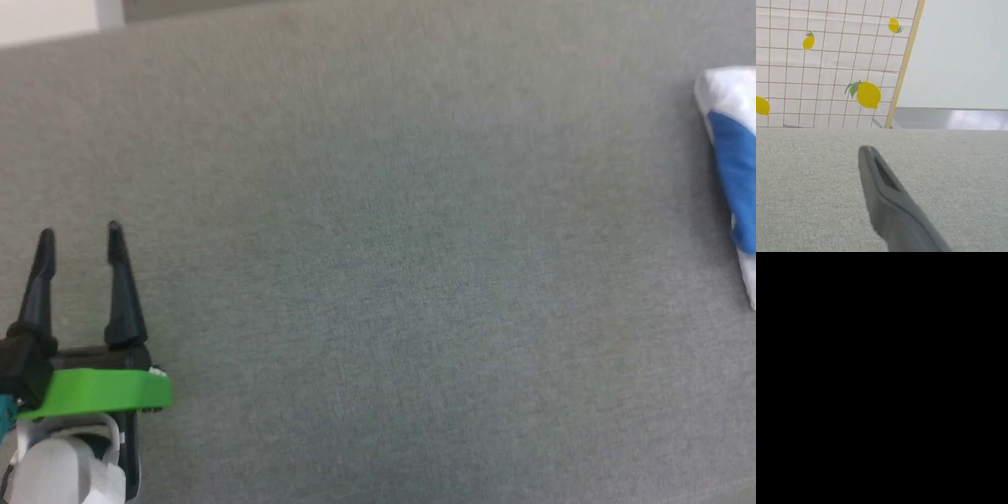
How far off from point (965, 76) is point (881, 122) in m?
0.457

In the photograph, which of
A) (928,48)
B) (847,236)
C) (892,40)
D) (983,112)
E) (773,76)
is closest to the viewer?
(847,236)

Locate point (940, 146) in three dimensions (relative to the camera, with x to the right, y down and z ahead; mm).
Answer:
(67, 25, 371)

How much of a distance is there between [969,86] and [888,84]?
1.605ft

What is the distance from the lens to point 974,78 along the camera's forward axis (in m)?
1.279

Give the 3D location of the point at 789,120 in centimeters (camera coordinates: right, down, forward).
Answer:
(-29.6, -2.0, 86.6)

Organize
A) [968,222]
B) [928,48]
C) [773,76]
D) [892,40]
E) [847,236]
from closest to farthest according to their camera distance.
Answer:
[847,236] → [968,222] → [773,76] → [892,40] → [928,48]

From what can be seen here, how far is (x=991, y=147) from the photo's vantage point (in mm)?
400

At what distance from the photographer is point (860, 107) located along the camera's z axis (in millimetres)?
933

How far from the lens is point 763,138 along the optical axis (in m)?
0.293

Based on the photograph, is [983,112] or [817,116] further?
[983,112]

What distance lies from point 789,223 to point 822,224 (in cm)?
2.5

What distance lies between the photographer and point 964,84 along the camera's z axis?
1276 mm

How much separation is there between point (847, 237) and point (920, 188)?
3.91 inches

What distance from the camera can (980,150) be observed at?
15.07 inches

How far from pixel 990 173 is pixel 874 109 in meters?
0.645

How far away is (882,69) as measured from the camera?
893mm

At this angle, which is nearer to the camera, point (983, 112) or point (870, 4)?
point (870, 4)

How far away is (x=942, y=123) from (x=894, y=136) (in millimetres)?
938

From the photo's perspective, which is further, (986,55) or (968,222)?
(986,55)

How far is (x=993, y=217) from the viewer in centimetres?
26.8

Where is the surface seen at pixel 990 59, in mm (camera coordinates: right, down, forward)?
(405, -260, 1257)

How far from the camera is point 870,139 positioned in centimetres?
35.0
